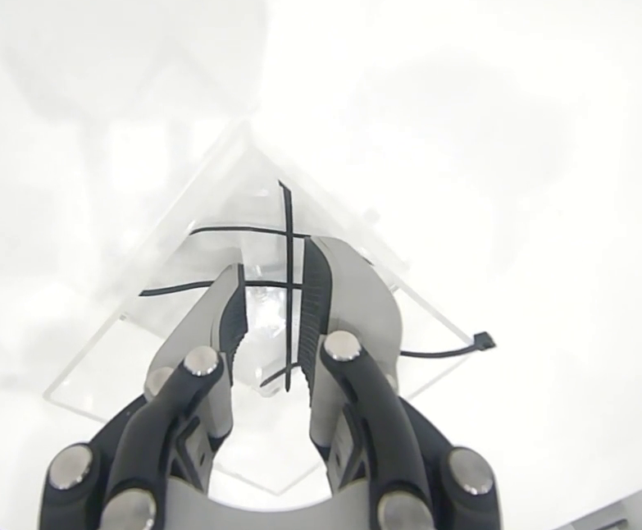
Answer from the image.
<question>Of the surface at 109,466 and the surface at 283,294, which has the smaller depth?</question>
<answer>the surface at 109,466</answer>
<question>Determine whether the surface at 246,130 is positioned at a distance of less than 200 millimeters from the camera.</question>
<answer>yep</answer>
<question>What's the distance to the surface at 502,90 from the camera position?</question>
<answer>124 millimeters</answer>
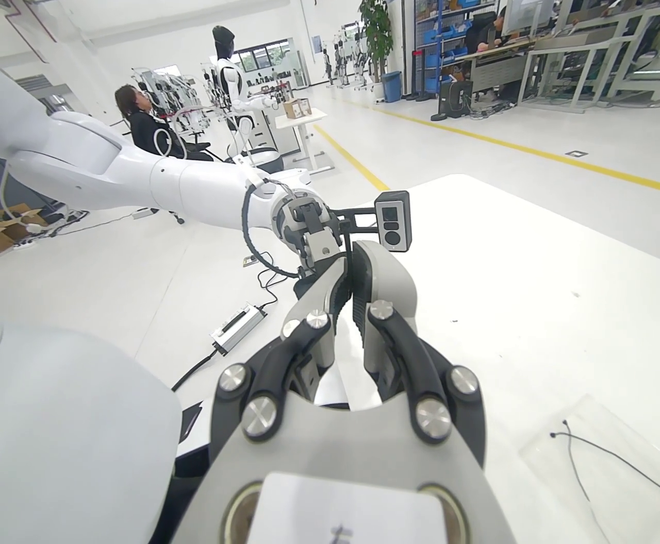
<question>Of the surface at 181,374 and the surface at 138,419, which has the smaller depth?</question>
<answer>the surface at 138,419</answer>
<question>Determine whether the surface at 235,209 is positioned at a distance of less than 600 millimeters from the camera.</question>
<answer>yep</answer>
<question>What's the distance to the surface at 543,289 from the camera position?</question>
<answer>404 millimeters</answer>
